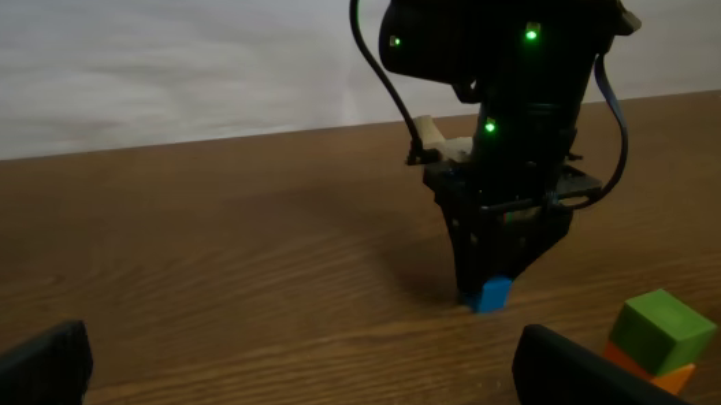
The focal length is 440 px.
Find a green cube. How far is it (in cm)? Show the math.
Pixel: (664, 333)
Edges: (639, 364), (681, 302)
Size in the image = sqrt((681 - 639)^2 + (364 - 302)^2) = 75 px
Actual size: about 3.9 cm
Distance = focal length * actual size / size in the image = 440 * 3.9 / 75 = 22.9 cm
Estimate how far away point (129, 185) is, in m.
0.523
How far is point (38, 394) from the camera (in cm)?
8.2
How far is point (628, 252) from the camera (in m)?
0.419
